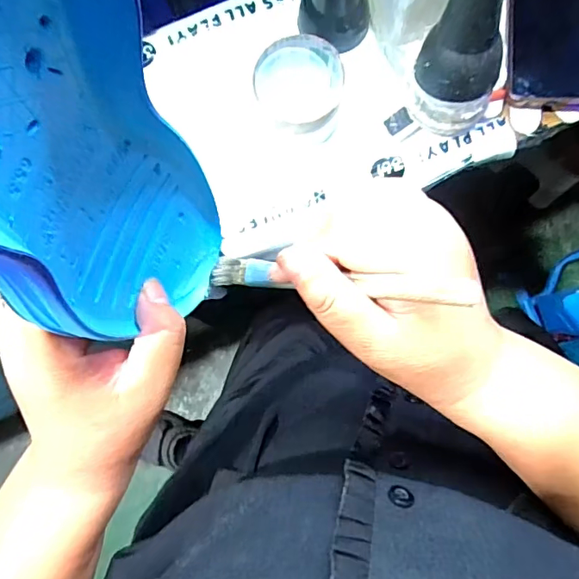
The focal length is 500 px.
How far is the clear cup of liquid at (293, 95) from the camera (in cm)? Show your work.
Endpoints: (298, 34), (298, 140)
Physical span ≈ 9.9 cm
Apparent span = 140 − 34 = 106 px
Distance from the camera = focal length × physical span ÷ apparent span = 500 × 9.9 ÷ 106 = 46.7 cm
